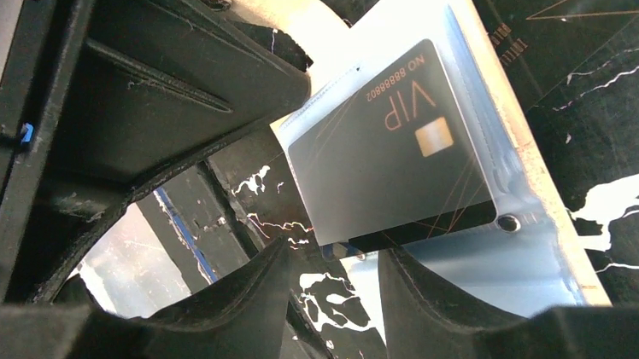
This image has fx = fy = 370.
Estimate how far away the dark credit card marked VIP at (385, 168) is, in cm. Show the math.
Physical size: about 5.6 cm
Edges: (358, 91), (412, 241)
Size in pixels = sqrt((412 - 358)^2 + (241 - 91)^2) = 159 px
Distance from the camera = focal length * physical size / size in pixels = 370 * 5.6 / 159 = 13.0 cm
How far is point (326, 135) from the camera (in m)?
0.143
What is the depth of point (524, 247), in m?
0.113
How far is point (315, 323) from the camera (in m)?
0.230
